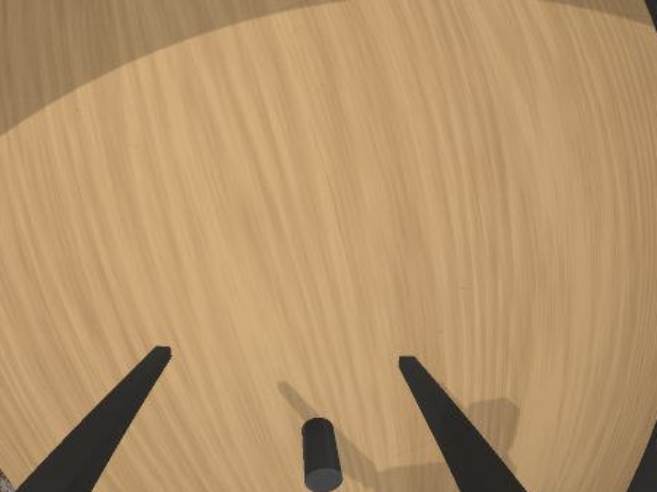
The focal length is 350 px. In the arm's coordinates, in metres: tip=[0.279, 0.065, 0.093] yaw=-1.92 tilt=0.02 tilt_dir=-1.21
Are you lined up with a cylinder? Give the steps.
Cylinder: pixel (321, 456)
Going straight down, the gripper lands at: (285, 303)
Offset right in the image ≈ 0.028 m
Offset up in the image ≈ -0.094 m
Image right, in the arm's axes = (cos(yaw), sin(yaw)) = (cos(-1.92), sin(-1.92)) = (-0.342, -0.940)
Image up, in the arm's axes = (-sin(yaw), cos(yaw)) = (0.940, -0.342)
Move = offset right × image right + offset up × image up = 0.028 × (-0.342, -0.940) + (-0.094) × (0.940, -0.342) = (-0.098, 0.006) m
New position = tip + move = (0.279, 0.065) + (-0.098, 0.006) = (0.181, 0.071) m
Length of the move = √((-0.098)² + 0.006²) = 0.098 m
Lined up (within 0.02 m)? 0.098 ≥ 0.02, so no
